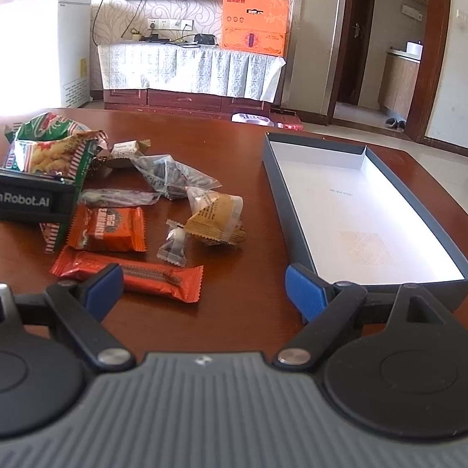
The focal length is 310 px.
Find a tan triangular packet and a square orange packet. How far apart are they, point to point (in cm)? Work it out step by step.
Tan triangular packet: at (217, 216), depth ~ 25.1 cm
Square orange packet: at (107, 230), depth ~ 25.4 cm
Gap in the image plane ~ 9.5 cm
Depth gap = 25.4 - 25.1 = 0.3 cm
Distance = sqrt(gap in the image plane**2 + depth gap**2) = sqrt(9.5**2 + 0.3**2) = 9.5 cm
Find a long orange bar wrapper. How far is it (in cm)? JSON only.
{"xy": [150, 276], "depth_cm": 22.4}
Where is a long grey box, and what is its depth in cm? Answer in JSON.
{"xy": [287, 203], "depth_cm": 28.7}
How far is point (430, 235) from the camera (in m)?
0.266
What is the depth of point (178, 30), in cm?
208.9
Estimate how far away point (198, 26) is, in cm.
206.1
